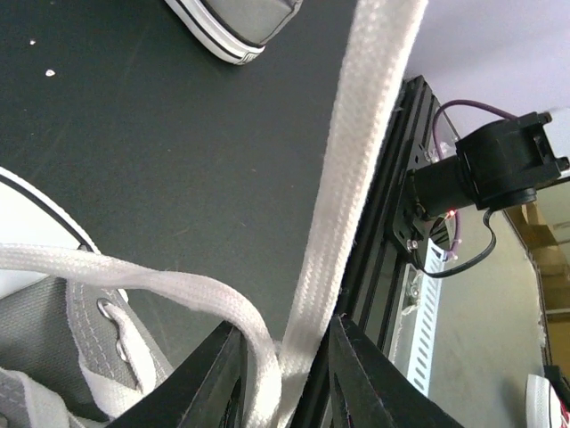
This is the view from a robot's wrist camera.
<question>Along the approach vector, what's the offset from the TCP to the shoe at pixel (234,28), in mm?</question>
<answer>214 millimeters</answer>
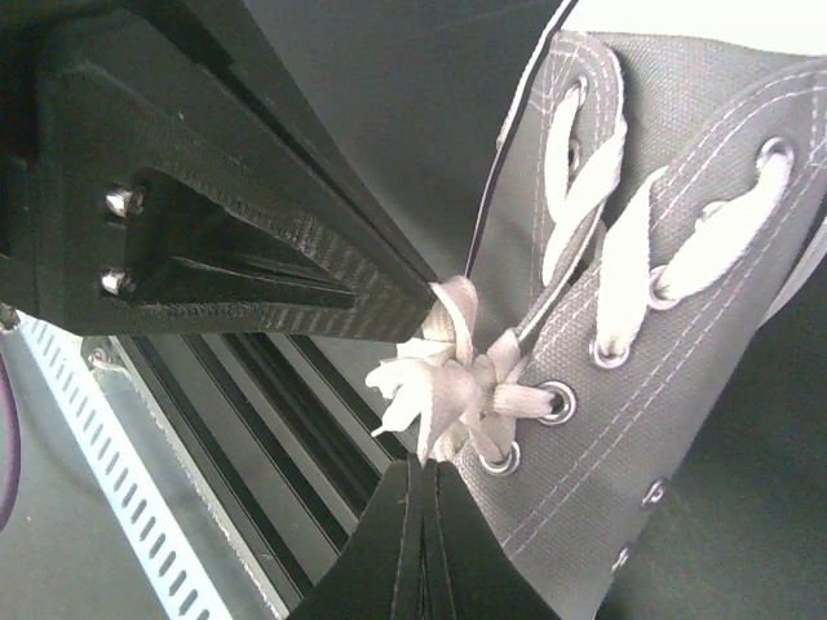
<question>Along the approach vector, what's the offset from the TCP to the grey shoe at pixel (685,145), in mm?</question>
<answer>36 millimeters</answer>
